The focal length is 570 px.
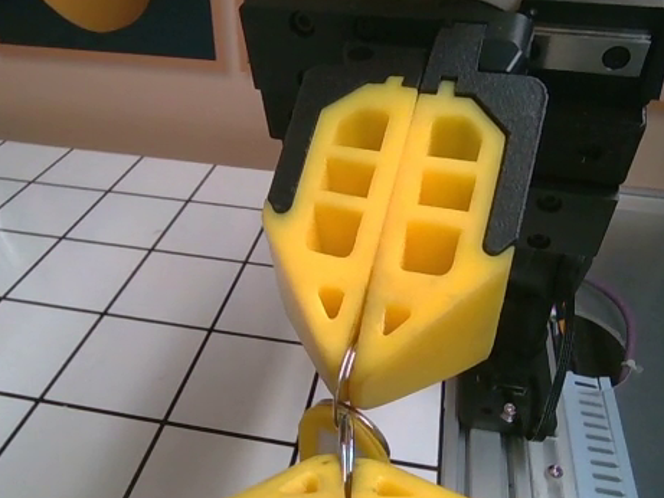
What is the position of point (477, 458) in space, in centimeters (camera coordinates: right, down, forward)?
(10.2, 14.7, 38.9)

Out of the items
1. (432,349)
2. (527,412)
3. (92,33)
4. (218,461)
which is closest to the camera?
(432,349)

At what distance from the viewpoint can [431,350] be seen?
4.28 inches

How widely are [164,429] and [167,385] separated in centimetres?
4.3

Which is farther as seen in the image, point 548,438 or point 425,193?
point 548,438

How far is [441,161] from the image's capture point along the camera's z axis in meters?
0.12

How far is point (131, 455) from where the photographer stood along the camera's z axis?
384mm

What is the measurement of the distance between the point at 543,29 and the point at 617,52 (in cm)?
1.8

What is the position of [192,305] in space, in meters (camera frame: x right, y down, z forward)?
(-0.126, 0.052, 0.514)

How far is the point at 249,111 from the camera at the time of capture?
2.490ft

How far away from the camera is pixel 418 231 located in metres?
0.11

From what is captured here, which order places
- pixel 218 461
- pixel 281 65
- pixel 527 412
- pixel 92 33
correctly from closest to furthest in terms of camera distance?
pixel 281 65 < pixel 218 461 < pixel 527 412 < pixel 92 33

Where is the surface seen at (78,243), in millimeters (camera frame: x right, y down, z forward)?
(-261, -5, 588)

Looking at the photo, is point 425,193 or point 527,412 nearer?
point 425,193

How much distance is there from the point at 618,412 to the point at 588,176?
341 mm

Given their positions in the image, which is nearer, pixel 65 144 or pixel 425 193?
pixel 425 193

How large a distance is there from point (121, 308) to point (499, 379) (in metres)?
0.33

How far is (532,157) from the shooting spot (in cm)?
11.3

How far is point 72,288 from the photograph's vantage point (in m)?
0.53

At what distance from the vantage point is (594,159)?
5.85 inches

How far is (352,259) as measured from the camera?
0.364 ft

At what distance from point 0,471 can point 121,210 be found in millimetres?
332

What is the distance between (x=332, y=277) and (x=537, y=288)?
31.3cm
